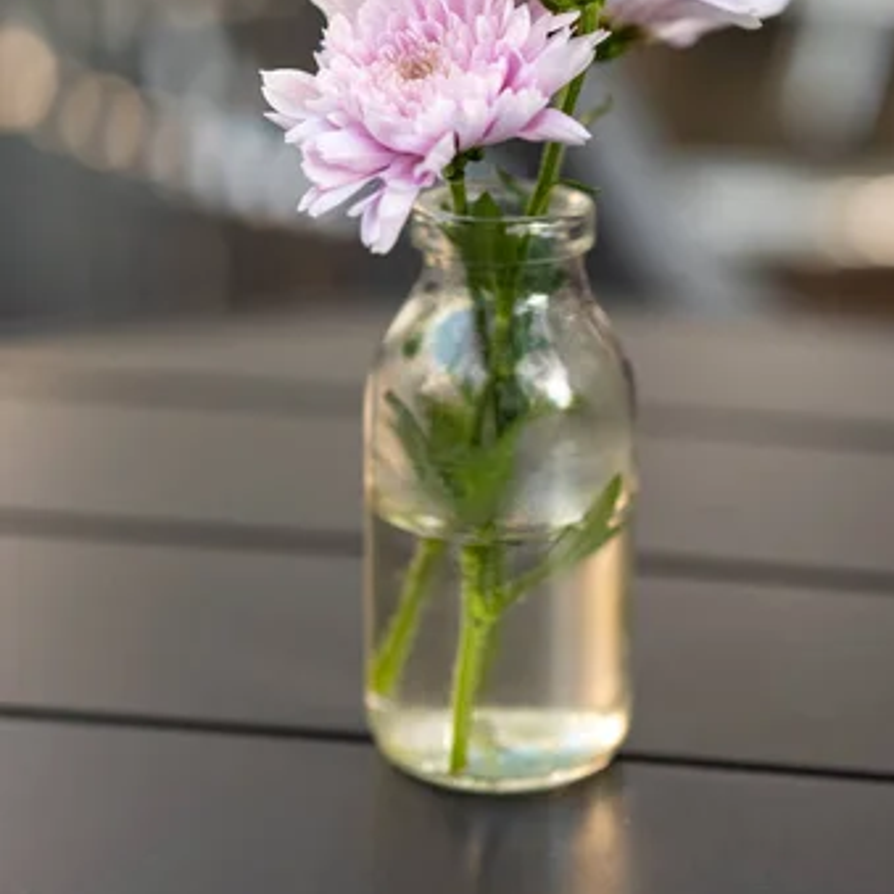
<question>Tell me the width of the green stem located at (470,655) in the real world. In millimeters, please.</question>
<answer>Probably around 6 mm.</answer>
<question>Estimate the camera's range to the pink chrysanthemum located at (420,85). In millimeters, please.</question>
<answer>Depth: 544 mm.</answer>
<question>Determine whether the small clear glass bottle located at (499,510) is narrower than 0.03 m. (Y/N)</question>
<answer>N</answer>
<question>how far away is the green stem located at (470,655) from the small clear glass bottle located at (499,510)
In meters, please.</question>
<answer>It comes to 0.030 m.</answer>
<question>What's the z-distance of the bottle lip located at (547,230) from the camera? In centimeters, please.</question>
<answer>The depth is 59.2 cm.</answer>
